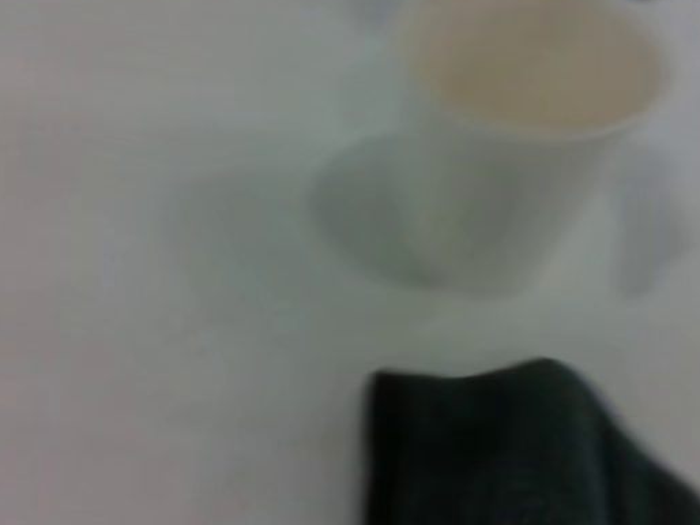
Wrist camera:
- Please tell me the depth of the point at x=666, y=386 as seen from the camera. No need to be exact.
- 10 inches
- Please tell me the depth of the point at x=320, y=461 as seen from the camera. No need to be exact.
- 9 inches
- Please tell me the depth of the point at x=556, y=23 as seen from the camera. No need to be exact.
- 10 inches
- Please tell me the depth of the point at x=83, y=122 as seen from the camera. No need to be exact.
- 12 inches
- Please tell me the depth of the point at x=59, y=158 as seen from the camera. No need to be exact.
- 12 inches
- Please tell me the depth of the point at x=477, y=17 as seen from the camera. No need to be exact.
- 10 inches
